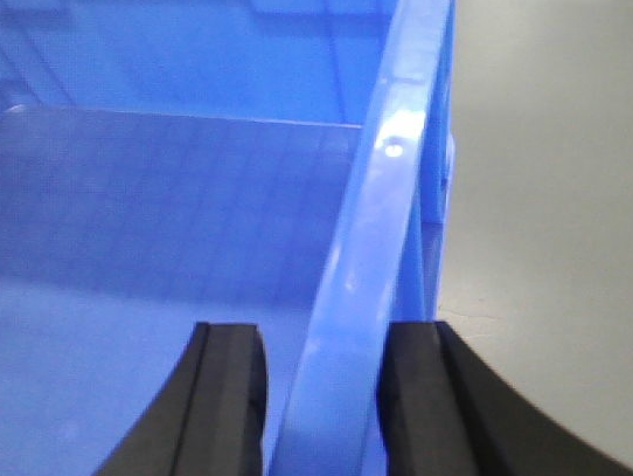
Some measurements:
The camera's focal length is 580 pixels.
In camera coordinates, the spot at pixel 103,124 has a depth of 38 centimetres.
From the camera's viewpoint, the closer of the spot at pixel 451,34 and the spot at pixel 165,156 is the spot at pixel 451,34.
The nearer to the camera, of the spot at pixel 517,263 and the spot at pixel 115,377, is the spot at pixel 115,377.
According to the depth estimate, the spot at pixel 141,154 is 38 centimetres from the camera.
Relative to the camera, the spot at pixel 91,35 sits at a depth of 34 centimetres.
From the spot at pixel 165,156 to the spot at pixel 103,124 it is 4 centimetres.
